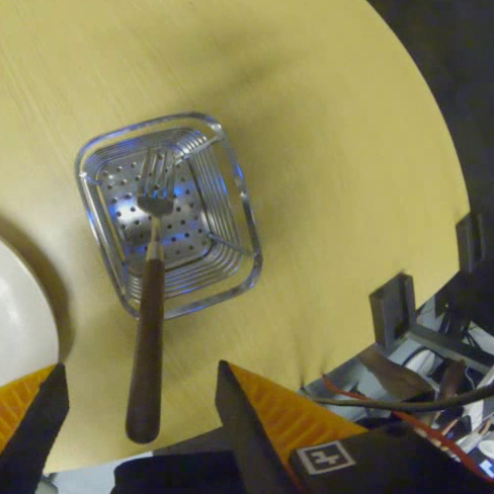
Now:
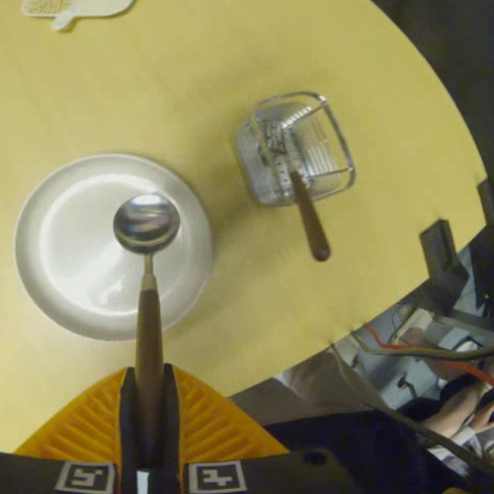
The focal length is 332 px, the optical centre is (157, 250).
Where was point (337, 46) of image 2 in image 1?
[286, 29]
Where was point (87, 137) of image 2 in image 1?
out of view
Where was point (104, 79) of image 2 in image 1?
out of view
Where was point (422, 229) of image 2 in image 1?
[375, 288]
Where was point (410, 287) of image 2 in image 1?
[349, 355]
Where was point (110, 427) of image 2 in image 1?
on the gripper
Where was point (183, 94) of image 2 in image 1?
[36, 106]
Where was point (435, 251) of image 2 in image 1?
[389, 317]
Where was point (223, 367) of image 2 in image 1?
[96, 448]
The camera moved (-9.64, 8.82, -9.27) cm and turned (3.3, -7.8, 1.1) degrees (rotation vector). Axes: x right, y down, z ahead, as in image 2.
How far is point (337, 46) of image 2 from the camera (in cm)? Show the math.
In image 1: (286, 29)
Lens distortion: too large to triangulate
Depth ≈ 32.7 cm
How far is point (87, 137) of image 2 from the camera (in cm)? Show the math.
In image 1: out of view, so can't triangulate
Depth ≈ 34.6 cm
